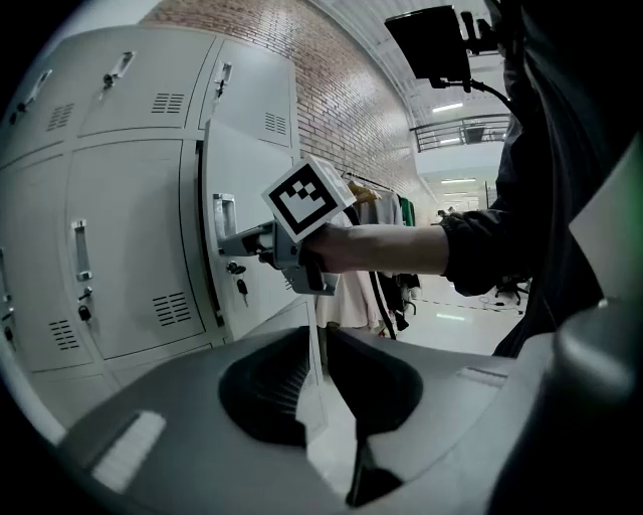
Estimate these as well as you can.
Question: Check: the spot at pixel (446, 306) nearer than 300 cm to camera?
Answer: Yes.

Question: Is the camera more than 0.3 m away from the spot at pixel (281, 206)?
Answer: No.

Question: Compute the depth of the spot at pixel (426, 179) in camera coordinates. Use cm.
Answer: I'd estimate 344.4 cm.

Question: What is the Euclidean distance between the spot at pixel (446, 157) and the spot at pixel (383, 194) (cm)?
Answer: Close to 364.0 cm.

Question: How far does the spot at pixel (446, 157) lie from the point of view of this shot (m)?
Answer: 2.630 m, roughly.

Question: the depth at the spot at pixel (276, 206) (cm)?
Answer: Maybe 14.5 cm.

